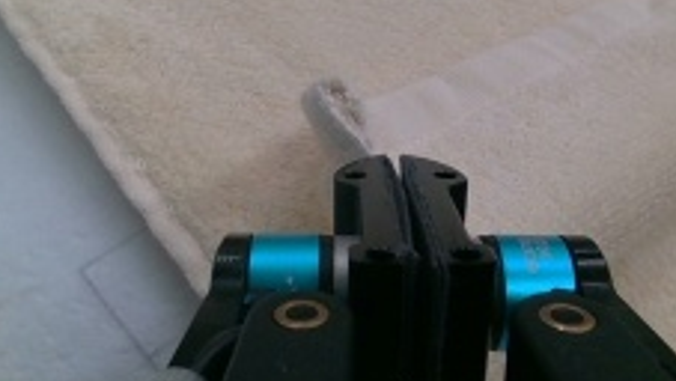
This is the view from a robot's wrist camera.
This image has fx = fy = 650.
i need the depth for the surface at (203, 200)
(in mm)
The distance between the lens and the surface at (203, 200) is 132 millimetres.
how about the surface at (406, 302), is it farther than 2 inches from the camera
yes
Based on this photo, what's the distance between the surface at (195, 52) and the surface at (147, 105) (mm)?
distance from the surface at (195, 52) to the surface at (147, 105) is roughly 24 millimetres
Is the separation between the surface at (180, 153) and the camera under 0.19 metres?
yes
